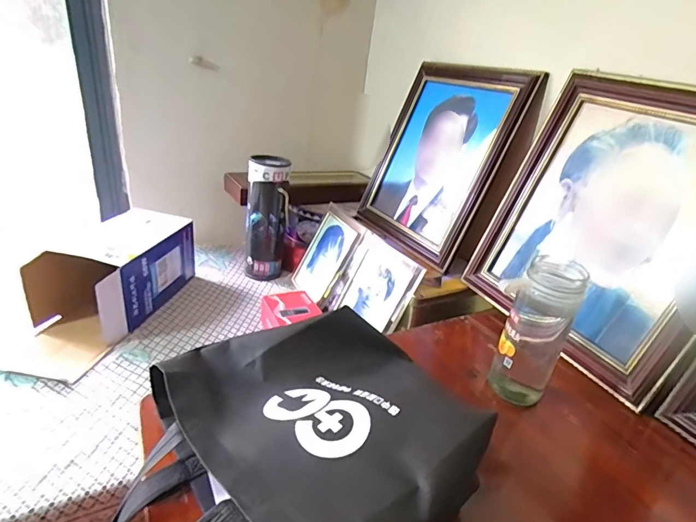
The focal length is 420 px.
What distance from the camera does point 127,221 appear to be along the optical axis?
86.7cm

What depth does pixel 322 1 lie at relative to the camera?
3.564ft

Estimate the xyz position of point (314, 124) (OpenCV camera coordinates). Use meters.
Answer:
(-0.096, -0.397, 1.211)

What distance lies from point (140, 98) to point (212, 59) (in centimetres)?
22.9

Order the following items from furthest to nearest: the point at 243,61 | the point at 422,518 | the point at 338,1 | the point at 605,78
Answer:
the point at 243,61
the point at 338,1
the point at 605,78
the point at 422,518

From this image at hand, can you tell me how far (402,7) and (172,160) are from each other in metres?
0.772

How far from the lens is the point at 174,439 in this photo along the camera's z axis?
1.124 feet

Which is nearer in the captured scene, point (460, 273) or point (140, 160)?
point (460, 273)

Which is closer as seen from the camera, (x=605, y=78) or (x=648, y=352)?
(x=648, y=352)

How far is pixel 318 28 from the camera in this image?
1072 millimetres

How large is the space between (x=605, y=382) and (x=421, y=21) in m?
1.015

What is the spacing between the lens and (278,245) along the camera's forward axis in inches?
39.69

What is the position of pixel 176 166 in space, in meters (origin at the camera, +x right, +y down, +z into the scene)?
(-0.514, -0.283, 1.244)

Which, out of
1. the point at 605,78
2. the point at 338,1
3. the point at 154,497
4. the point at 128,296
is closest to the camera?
the point at 154,497

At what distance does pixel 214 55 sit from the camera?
1.163 meters

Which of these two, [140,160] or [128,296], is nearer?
[128,296]

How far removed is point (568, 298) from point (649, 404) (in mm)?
204

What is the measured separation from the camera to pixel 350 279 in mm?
825

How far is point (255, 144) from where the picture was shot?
1.466m

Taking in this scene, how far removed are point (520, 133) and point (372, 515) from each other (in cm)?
64.8

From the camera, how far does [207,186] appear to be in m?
1.366

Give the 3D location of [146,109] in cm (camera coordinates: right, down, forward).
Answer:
(-53.1, -40.0, 109.8)

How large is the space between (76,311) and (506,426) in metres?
0.767
